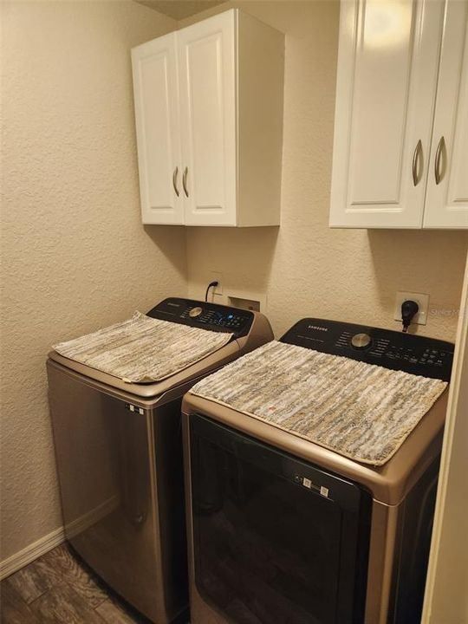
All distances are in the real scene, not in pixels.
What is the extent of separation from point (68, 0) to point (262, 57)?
2.45ft

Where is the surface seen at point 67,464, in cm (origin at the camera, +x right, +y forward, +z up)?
(-65, 162, -60)

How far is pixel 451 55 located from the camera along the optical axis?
103 centimetres

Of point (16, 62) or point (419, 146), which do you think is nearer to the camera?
point (419, 146)

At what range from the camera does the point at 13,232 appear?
1.50m

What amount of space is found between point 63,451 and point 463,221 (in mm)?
1588

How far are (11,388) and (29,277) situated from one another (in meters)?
0.43

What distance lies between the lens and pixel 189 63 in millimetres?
1545

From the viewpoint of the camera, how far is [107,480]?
4.66 feet

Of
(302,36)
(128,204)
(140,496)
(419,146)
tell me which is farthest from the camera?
(128,204)

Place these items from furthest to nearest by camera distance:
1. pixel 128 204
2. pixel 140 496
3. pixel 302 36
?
1. pixel 128 204
2. pixel 302 36
3. pixel 140 496

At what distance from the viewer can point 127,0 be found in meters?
1.72

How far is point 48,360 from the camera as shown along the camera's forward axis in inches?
62.2

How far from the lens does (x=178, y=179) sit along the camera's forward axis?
1703 mm

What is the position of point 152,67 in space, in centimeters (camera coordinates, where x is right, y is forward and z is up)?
(-33, 166, 99)

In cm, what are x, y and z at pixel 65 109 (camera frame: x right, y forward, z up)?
(-65, 159, 78)

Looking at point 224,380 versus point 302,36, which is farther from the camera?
point 302,36

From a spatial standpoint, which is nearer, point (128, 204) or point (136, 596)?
point (136, 596)

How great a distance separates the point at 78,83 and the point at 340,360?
4.73 feet

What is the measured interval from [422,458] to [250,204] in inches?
42.2

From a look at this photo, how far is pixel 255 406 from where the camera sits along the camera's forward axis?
3.59 feet

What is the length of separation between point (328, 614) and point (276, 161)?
1.50 metres

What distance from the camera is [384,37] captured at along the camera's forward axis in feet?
3.65
